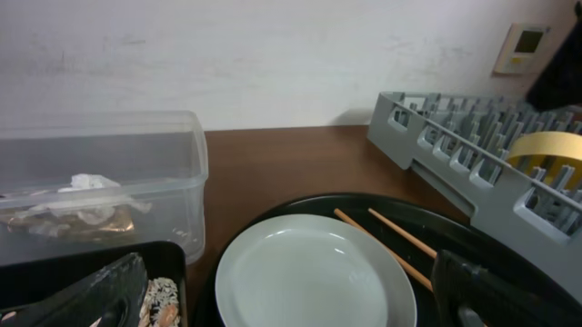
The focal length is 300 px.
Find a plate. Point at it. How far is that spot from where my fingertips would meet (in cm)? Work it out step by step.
Where the fingertips would meet: pixel (289, 268), depth ~ 9.5 cm
Plate: pixel (309, 282), depth ~ 30.0 cm
Ahead = object depth - fingertip depth = 30.0 - 9.5 = 20.5 cm
Right of the fingertips ~ 1.9 cm
Down from the fingertips ~ 8.7 cm
Total distance = sqrt(ahead**2 + right**2 + down**2) = sqrt(20.5**2 + 1.9**2 + 8.7**2) = 22.4 cm
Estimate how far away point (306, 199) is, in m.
0.391
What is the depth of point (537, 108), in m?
0.193
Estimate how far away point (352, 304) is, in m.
0.282
